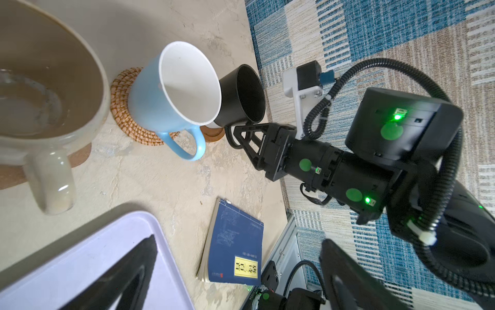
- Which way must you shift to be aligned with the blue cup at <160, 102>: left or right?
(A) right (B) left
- (B) left
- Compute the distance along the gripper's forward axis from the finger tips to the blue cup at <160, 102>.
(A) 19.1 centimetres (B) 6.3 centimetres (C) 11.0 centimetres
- (C) 11.0 centimetres
